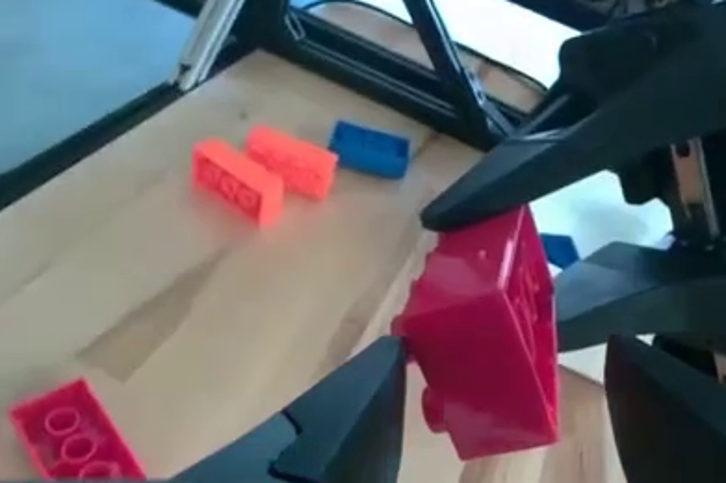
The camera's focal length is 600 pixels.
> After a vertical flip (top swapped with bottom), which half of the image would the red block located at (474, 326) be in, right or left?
Right.
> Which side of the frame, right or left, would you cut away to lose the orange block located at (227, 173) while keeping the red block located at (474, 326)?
Left.
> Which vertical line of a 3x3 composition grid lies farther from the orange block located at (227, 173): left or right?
Right.
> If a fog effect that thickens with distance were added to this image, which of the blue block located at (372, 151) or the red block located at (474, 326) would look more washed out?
The blue block.
